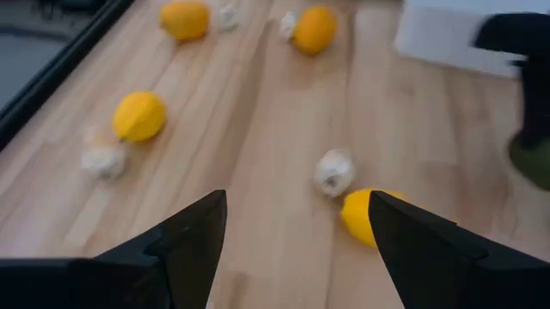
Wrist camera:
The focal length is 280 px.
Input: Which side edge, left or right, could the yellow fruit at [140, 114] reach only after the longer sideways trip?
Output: right
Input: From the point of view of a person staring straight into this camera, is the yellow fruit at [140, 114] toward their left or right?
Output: right
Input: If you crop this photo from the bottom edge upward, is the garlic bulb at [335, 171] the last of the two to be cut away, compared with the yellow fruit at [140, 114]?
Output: no
